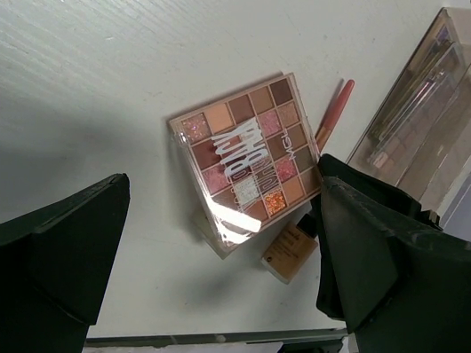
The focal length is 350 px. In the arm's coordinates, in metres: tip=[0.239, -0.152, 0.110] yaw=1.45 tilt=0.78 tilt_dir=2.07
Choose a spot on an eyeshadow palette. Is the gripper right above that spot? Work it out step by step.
Eyeshadow palette: at (247, 144)
Where the gripper would land: (130, 115)
Gap right in the picture: about 0.076 m
Gap up in the picture: about -0.035 m
Picture right, in the arm's axes = (cos(yaw), sin(yaw)) = (cos(1.45), sin(1.45)) = (0.121, 0.993)
Picture up, in the arm's axes = (-sin(yaw), cos(yaw)) = (-0.993, 0.121)
Move = gap right * picture right + gap up * picture up = 0.076 * (0.121, 0.993) + (-0.035) * (-0.993, 0.121) = (0.044, 0.071) m
New position = tip + move = (0.239, -0.152) + (0.044, 0.071) = (0.283, -0.081) m
Distance to move = sqrt(0.044^2 + 0.071^2) = 0.084 m
Lined up (within 0.02 m)? 0.084 >= 0.02, so no
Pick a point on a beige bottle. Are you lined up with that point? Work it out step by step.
Beige bottle: at (289, 251)
Where the gripper would land: (130, 115)
Gap right in the picture: about 0.128 m
Gap up in the picture: about -0.170 m
Picture right, in the arm's axes = (cos(yaw), sin(yaw)) = (cos(1.45), sin(1.45)) = (0.121, 0.993)
Picture up, in the arm's axes = (-sin(yaw), cos(yaw)) = (-0.993, 0.121)
Move = gap right * picture right + gap up * picture up = 0.128 * (0.121, 0.993) + (-0.170) * (-0.993, 0.121) = (0.184, 0.107) m
New position = tip + move = (0.239, -0.152) + (0.184, 0.107) = (0.423, -0.045) m
Distance to move = sqrt(0.184^2 + 0.107^2) = 0.213 m
Lined up (within 0.02 m)? 0.213 >= 0.02, so no
